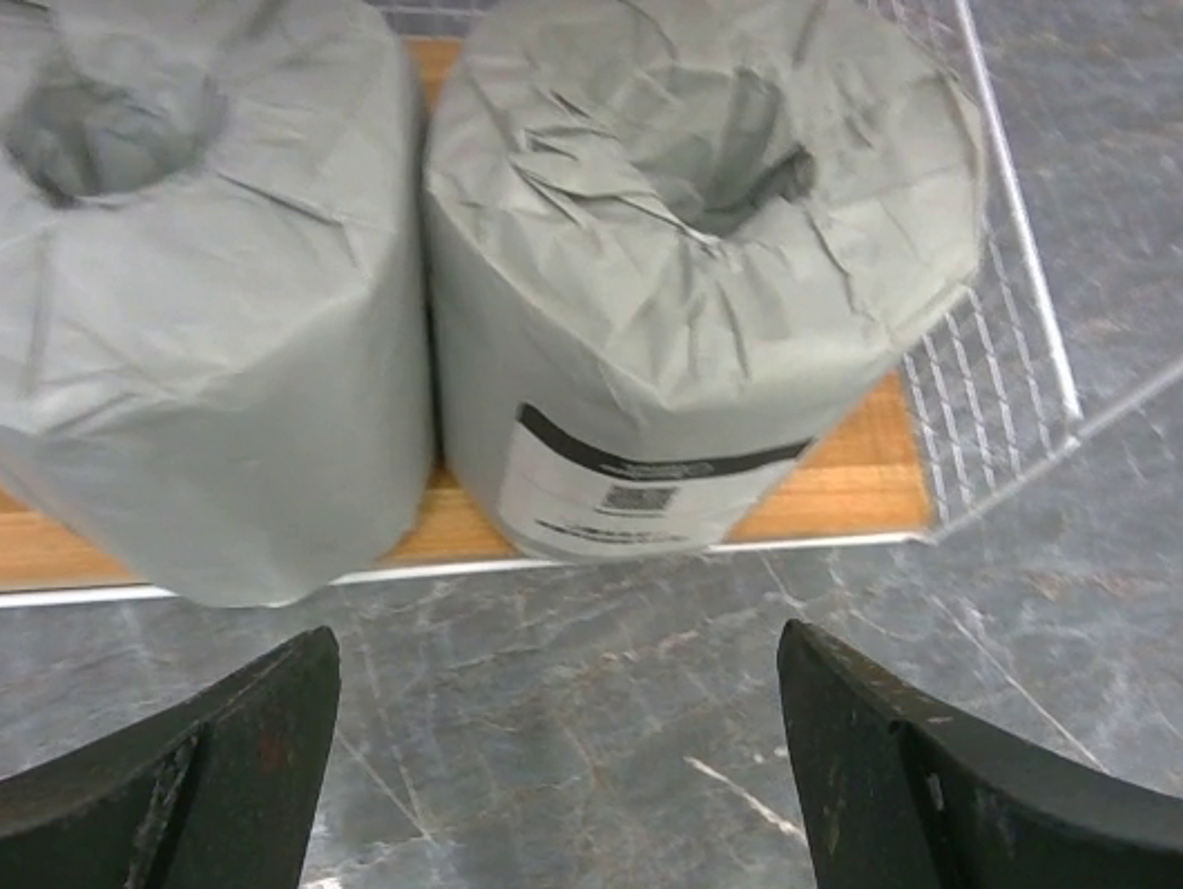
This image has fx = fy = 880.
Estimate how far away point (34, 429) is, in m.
0.130
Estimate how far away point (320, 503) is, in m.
0.190
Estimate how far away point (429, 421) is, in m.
0.222
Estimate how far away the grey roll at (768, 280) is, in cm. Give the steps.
Physical size ~ 10.0 cm
Opposite edges: (431, 280), (972, 280)
Size in the image = 972 - 431 = 541 px
Depth = focal length * physical size / size in the image = 880 * 10.0 / 541 = 16.3 cm
